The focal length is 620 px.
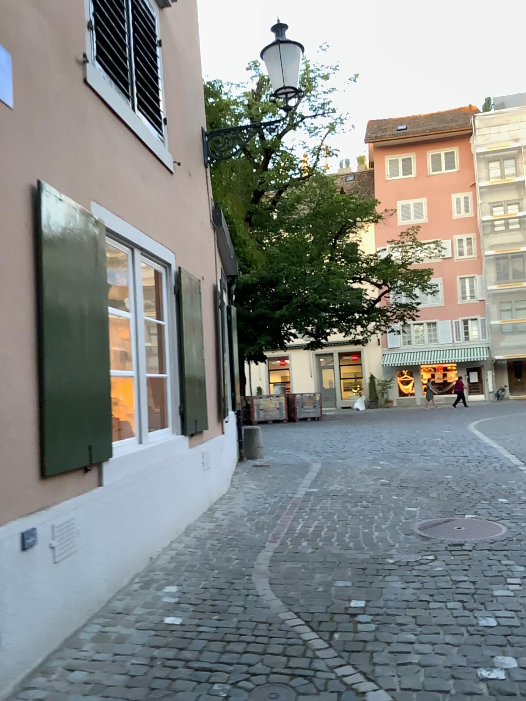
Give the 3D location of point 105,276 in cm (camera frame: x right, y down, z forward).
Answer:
(-100, -47, 389)

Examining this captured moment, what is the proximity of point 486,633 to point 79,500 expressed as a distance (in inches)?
85.7

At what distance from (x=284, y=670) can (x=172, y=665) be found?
52 cm

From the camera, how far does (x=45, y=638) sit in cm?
287

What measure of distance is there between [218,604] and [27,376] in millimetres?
1702

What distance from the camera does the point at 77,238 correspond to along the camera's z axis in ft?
11.3

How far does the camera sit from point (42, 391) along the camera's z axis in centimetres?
294

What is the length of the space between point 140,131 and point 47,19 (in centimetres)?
146

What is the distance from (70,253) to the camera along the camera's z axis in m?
3.34

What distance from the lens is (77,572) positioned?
3225 mm

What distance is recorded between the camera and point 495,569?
3.85 metres

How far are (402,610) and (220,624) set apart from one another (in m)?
0.98

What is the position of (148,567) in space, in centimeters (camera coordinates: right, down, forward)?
(-77, 146, 415)

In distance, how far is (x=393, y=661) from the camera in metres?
2.78

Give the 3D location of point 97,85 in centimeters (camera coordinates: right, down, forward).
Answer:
(-109, -174, 403)

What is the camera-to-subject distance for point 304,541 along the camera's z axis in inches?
185

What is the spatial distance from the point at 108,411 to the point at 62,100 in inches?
73.2

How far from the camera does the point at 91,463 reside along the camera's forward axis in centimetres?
349
